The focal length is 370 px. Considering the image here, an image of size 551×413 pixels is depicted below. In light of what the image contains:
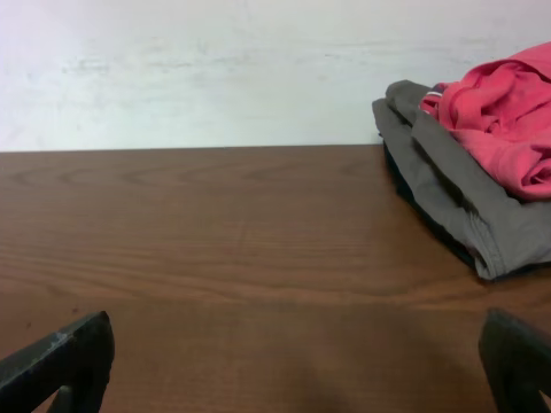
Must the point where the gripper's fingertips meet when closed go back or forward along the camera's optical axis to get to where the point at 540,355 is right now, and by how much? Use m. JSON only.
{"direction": "back", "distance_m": 0.025}

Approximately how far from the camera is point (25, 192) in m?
0.576

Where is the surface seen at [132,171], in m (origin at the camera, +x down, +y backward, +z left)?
(-0.056, -0.604, 0.227)

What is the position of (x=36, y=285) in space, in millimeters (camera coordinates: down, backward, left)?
(80, -390, 244)

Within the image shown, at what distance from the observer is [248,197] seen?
19.60 inches

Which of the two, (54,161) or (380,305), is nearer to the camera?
(380,305)

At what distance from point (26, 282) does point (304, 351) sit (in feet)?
0.982

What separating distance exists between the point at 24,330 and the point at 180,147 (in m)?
0.390

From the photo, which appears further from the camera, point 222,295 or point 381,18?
point 381,18

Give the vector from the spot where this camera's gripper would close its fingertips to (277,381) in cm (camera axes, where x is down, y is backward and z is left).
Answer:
(9.2, -17.5, 0.3)

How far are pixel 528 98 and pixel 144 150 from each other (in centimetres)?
57.8

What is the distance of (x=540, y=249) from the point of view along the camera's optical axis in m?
0.277

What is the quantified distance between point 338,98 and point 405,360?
1.341 feet

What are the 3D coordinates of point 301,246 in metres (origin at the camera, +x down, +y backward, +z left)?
(0.043, -0.401, -0.028)

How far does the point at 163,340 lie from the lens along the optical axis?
1.026ft

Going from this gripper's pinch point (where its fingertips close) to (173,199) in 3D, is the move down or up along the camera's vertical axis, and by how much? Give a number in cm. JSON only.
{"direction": "up", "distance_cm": 4.5}

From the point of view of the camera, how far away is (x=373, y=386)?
258 millimetres

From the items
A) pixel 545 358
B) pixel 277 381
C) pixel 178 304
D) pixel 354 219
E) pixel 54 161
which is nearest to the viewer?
pixel 545 358

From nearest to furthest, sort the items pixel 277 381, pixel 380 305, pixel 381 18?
pixel 277 381 < pixel 380 305 < pixel 381 18

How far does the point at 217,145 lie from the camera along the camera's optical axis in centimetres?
64.6

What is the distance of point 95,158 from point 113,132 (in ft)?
0.179

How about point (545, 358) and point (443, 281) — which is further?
point (443, 281)

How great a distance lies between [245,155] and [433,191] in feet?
1.111

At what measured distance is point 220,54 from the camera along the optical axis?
0.561 metres

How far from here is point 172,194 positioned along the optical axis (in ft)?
1.719

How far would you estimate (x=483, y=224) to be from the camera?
29.2 cm

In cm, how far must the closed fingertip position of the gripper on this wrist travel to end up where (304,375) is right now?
19.9
